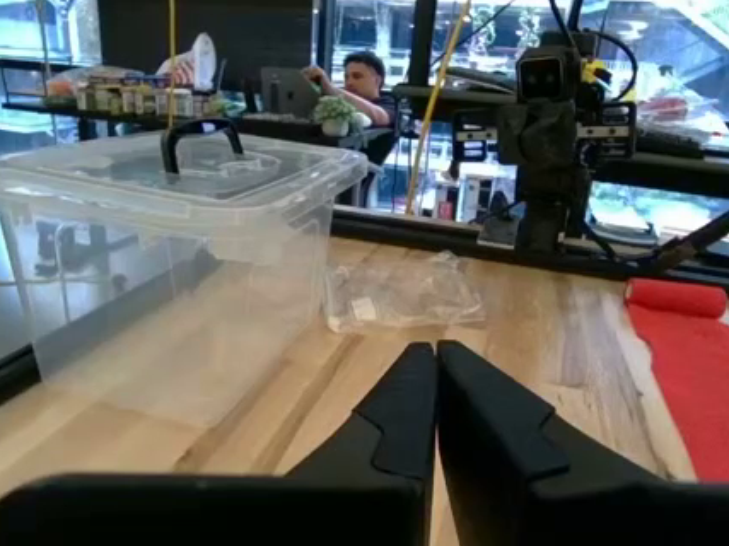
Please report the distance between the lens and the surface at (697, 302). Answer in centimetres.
63.8 cm.

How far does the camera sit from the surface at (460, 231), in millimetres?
822 mm.

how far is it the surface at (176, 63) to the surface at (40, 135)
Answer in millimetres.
1627 mm.

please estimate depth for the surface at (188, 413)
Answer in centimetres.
38.5 cm.

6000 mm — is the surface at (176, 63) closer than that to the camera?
Yep.

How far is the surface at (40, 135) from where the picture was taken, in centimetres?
424.7 cm.

